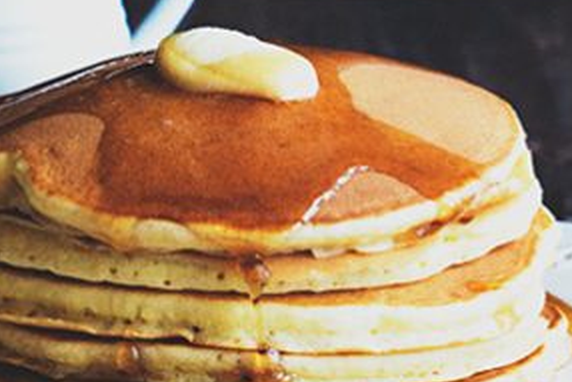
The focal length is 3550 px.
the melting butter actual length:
1.4 in.
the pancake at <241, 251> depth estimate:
28.6 in.
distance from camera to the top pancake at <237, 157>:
29.2 in.
